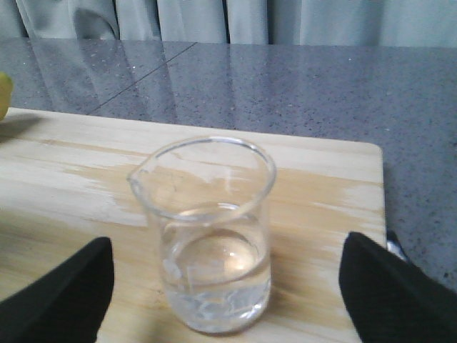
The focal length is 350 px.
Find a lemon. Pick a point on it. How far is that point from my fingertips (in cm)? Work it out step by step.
Where the fingertips would meet: pixel (233, 259), depth: about 11.7 cm
Lemon: pixel (5, 80), depth: about 28.1 cm
Forward = object depth - fingertip depth = 28.1 - 11.7 = 16.4 cm
Right of the fingertips: about -18.1 cm
Down from the fingertips: about -9.8 cm
Total distance = sqrt(forward^2 + right^2 + down^2) = sqrt(16.4^2 + (-18.1)^2 + (-9.8)^2) = 26.3 cm
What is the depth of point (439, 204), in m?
0.212
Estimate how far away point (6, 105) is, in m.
0.288
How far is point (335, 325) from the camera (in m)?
0.131
